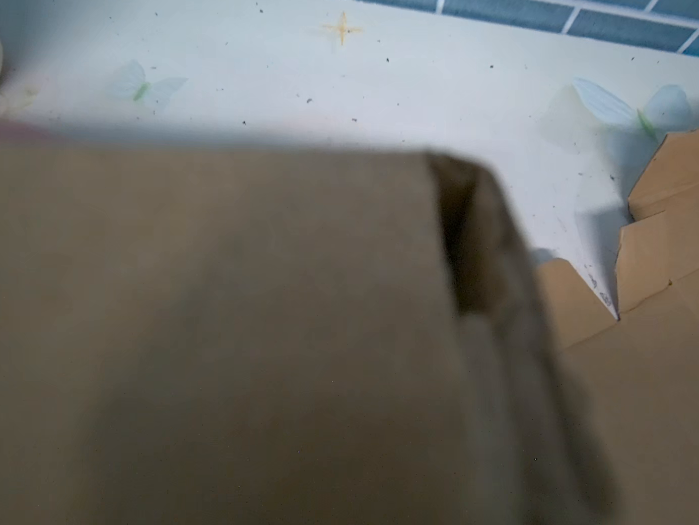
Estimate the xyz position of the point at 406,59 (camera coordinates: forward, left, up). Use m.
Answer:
(0.271, -0.047, 0.148)

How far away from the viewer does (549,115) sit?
0.254 metres

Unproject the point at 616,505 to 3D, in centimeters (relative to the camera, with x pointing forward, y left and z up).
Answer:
(14.8, -13.1, -11.1)

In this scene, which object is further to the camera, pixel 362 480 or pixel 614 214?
pixel 614 214

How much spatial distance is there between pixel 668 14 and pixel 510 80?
0.610ft

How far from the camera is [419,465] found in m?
0.120

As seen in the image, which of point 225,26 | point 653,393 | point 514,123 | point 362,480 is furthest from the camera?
point 225,26

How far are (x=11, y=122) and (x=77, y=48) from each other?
0.214 feet

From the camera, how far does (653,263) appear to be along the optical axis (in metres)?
0.192

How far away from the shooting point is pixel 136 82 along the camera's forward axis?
251 mm

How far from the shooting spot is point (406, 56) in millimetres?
272

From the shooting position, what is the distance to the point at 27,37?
261mm

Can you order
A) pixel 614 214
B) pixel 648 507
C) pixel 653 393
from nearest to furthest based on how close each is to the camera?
pixel 648 507, pixel 653 393, pixel 614 214

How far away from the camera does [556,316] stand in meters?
0.184

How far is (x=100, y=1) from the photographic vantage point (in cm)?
27.9

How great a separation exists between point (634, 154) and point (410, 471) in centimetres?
27.4

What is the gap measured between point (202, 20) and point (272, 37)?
52 millimetres

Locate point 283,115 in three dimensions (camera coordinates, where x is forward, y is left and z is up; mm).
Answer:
(244, 43, 93)

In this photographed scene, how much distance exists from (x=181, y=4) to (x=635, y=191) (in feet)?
1.157

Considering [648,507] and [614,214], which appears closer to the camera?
[648,507]

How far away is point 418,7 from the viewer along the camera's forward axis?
0.325 m

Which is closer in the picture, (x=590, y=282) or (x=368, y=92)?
(x=590, y=282)

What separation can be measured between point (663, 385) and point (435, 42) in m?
0.279
